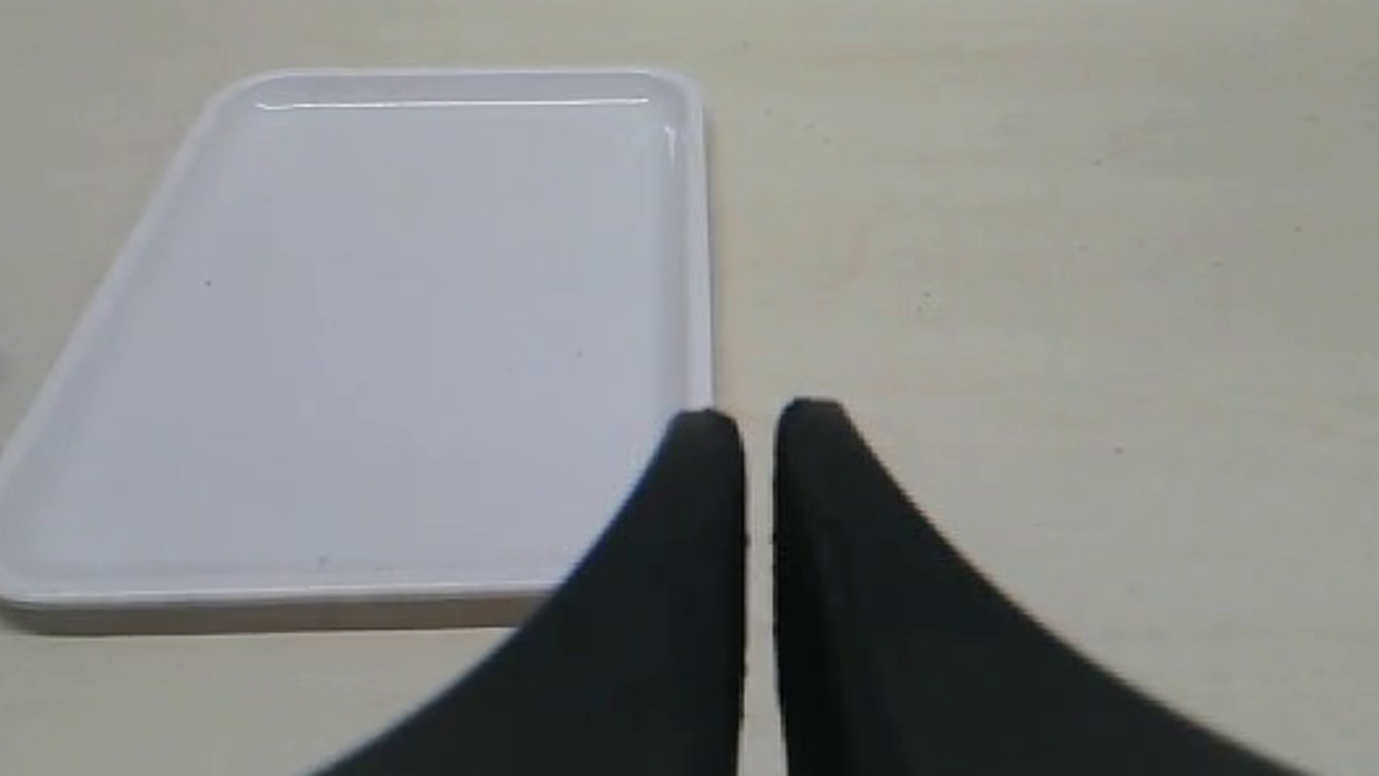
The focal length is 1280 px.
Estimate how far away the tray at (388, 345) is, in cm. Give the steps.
Real size ~ 20.2 cm
Opposite edges: (67, 348), (709, 326)
Apparent size = sqrt((709 - 67)**2 + (348 - 326)**2) = 642 px
Distance = focal length * real size / apparent size = 1280 * 20.2 / 642 = 40.3 cm
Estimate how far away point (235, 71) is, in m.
0.56
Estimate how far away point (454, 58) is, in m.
0.57
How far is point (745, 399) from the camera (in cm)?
40.1
